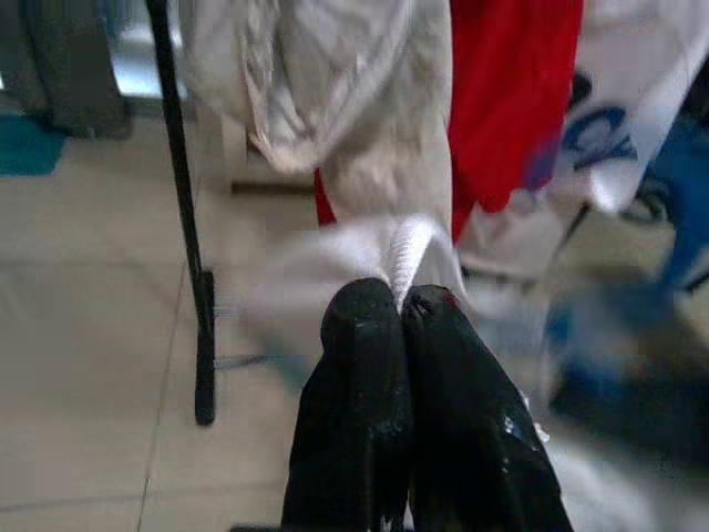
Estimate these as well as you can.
The range from the camera to the spot at pixel <685, 19> is 0.581 m.
Looking at the spot at pixel <367, 266> and the spot at pixel <420, 60>, what sits nearer the lens is the spot at pixel <367, 266>.
Measured from the camera, the spot at pixel <161, 33> is 0.506 m away.
The direct distance between the spot at pixel <685, 19> and the spot at pixel <229, 33> works out to 0.608 m.
The spot at pixel <229, 33> lies at roughly 0.633 m from the camera.
Going straight from the spot at pixel <420, 60> to the spot at pixel <365, 288> covers 0.479 m.
